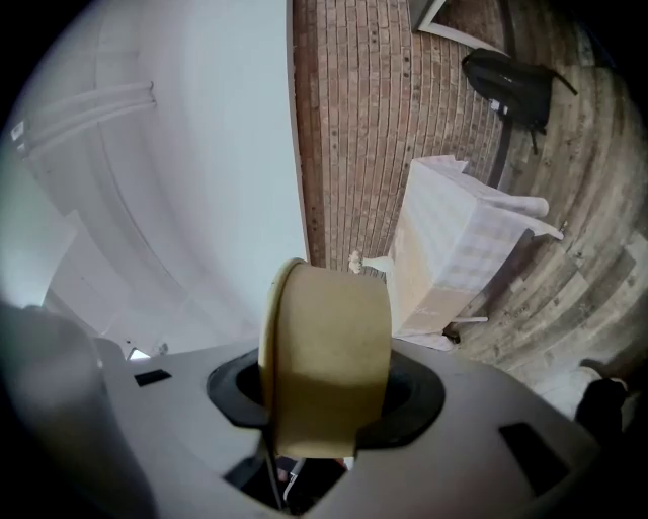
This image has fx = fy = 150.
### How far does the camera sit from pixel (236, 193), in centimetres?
107.0 cm

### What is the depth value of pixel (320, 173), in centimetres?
101.9 cm

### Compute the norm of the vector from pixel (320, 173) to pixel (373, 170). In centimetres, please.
36.9 cm

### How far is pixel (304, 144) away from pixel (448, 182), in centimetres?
92.0 cm

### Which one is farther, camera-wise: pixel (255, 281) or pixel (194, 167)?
Pixel (255, 281)

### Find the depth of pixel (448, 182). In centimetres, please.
37.7 cm

